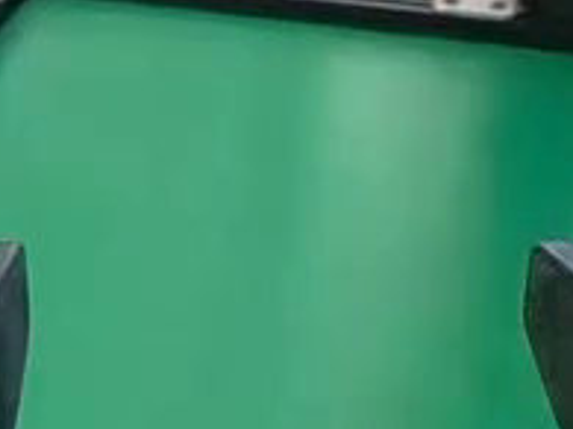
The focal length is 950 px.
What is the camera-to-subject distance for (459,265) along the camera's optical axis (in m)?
0.449

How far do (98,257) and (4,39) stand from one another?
23.0cm

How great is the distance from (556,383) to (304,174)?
393 millimetres

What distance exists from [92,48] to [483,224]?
0.271 meters

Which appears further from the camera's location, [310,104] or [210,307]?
[310,104]

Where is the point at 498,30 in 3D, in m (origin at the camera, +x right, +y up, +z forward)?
(0.135, 0.120, 0.624)

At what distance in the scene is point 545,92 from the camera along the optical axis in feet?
1.902

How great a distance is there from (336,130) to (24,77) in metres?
0.191

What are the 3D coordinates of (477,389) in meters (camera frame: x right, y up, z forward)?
(0.074, -0.068, 0.391)

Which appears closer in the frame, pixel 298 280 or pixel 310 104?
pixel 298 280

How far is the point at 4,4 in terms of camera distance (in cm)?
60.9

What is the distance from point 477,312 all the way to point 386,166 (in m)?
0.112

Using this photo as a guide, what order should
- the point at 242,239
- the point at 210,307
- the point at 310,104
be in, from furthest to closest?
the point at 310,104, the point at 242,239, the point at 210,307

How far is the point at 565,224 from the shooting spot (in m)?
0.479

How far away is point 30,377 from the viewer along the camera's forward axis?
1.238 ft

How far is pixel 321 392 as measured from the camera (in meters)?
0.383

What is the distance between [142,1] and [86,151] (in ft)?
0.610

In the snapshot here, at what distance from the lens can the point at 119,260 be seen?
43.7 cm

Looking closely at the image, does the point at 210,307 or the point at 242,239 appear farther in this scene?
the point at 242,239

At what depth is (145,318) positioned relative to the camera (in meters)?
0.407

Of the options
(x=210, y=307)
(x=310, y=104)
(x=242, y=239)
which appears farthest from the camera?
(x=310, y=104)

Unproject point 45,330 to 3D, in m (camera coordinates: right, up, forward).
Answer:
(-0.102, -0.049, 0.398)

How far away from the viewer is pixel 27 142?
507 mm
